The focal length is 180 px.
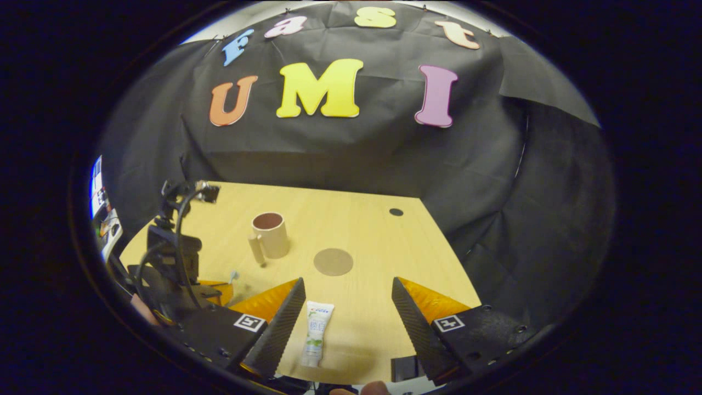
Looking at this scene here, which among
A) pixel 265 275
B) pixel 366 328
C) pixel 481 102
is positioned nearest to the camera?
pixel 366 328

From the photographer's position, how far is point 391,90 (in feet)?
1.63

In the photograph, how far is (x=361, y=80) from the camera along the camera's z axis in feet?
1.59

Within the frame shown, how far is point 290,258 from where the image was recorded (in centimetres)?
36.0

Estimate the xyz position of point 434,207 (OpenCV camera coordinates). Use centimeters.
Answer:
(37.2, 2.8, 72.5)

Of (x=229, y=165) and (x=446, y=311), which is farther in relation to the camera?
(x=229, y=165)

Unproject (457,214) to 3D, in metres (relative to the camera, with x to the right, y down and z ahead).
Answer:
(0.504, 0.065, 0.724)

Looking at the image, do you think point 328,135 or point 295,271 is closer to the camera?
point 295,271

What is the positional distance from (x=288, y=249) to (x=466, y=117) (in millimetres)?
807

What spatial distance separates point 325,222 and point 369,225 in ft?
0.43

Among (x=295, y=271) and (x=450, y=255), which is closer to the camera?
(x=295, y=271)

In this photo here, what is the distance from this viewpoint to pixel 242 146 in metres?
0.62

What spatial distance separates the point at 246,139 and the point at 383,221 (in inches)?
26.53

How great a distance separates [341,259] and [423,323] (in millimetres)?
323

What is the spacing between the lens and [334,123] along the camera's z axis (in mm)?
581

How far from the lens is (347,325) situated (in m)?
0.23

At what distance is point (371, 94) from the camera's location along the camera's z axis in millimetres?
512

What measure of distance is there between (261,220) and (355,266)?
0.804 feet

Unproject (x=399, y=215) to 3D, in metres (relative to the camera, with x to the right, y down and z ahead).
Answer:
(0.160, 0.053, 0.574)

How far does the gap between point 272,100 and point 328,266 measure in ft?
2.29

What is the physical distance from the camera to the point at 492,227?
702mm

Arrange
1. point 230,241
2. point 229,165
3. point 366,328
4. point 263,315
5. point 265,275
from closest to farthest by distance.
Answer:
point 263,315, point 366,328, point 265,275, point 230,241, point 229,165

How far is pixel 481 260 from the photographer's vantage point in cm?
74.5
